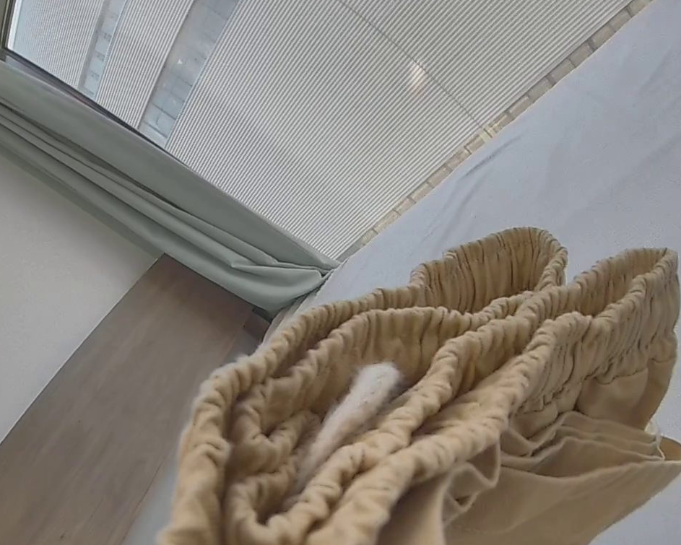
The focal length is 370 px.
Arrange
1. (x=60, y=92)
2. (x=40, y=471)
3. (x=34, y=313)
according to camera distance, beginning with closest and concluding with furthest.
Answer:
(x=40, y=471), (x=34, y=313), (x=60, y=92)

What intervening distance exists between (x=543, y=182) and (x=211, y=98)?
984mm

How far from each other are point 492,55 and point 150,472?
143.8cm

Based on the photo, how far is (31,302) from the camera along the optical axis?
0.877 meters

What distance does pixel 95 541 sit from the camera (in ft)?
1.952

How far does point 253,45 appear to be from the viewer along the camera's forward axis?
3.420ft

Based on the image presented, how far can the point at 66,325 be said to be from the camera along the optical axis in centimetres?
91.8

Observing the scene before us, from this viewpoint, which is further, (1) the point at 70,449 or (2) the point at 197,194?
(2) the point at 197,194

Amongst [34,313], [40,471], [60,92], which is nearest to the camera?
[40,471]

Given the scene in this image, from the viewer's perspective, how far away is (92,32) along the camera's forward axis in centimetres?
102.4

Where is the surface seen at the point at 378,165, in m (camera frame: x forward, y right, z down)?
(1.190, 0.124, -0.329)

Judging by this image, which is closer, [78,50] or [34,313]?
[34,313]

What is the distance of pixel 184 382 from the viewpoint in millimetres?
1028

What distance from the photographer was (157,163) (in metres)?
1.085

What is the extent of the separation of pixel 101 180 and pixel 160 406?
0.767 metres

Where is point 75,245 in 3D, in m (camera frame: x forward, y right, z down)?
(1.094, -0.895, -0.130)

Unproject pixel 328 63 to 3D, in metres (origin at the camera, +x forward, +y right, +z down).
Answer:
(1.054, -0.012, -0.602)

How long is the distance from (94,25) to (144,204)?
0.677 meters

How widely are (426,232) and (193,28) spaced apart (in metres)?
0.919

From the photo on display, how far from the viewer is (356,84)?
1.076 meters

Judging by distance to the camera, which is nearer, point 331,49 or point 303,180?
point 331,49

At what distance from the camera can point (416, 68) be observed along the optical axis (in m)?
1.030

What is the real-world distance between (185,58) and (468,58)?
824 mm
